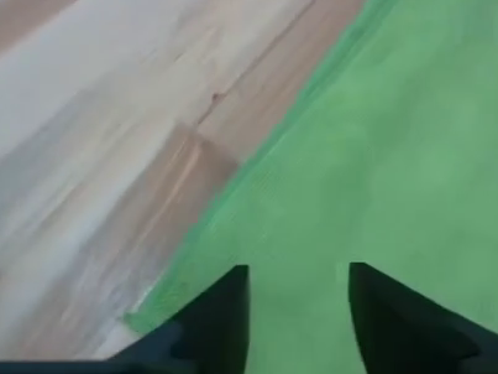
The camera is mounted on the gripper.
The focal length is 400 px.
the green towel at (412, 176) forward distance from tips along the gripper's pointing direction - 10.0cm.
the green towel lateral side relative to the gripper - Right.
